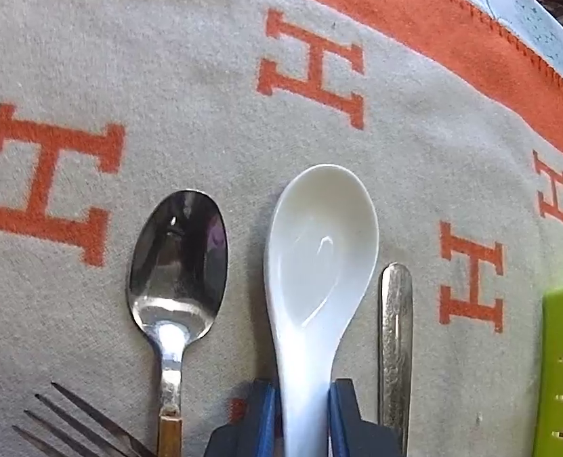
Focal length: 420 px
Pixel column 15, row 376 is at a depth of 9.5 centimeters.
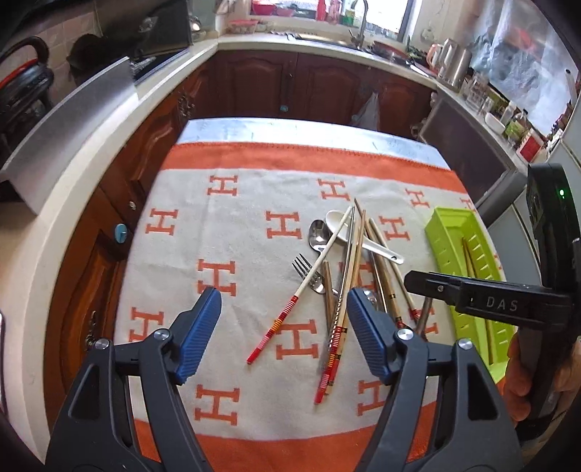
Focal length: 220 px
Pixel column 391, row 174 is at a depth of 39.5 centimeters.
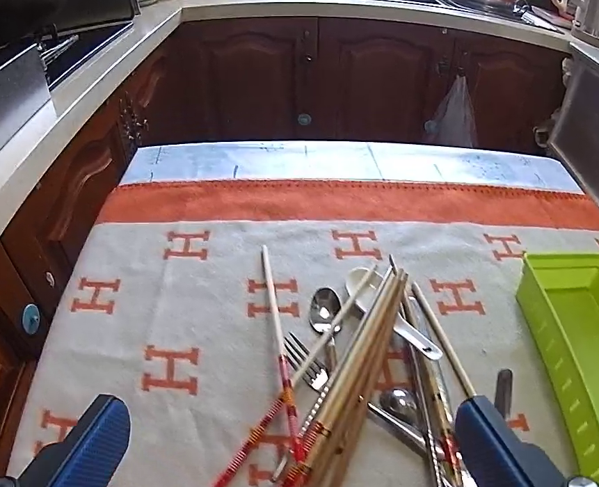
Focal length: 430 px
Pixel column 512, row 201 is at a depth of 51.0 centimeters.
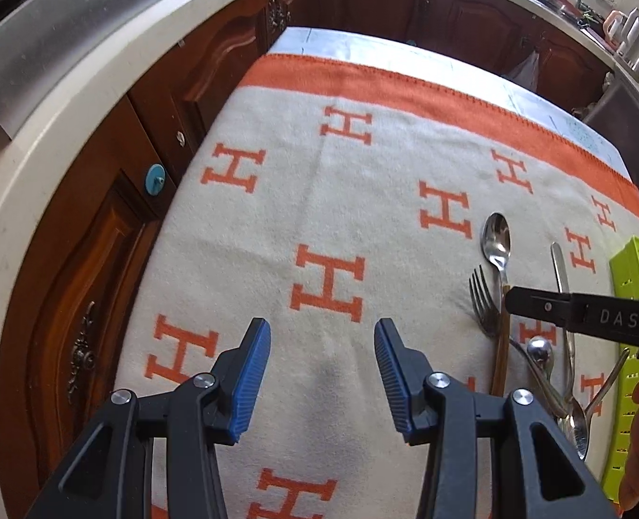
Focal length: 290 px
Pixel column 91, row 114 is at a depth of 14.7 centimeters.
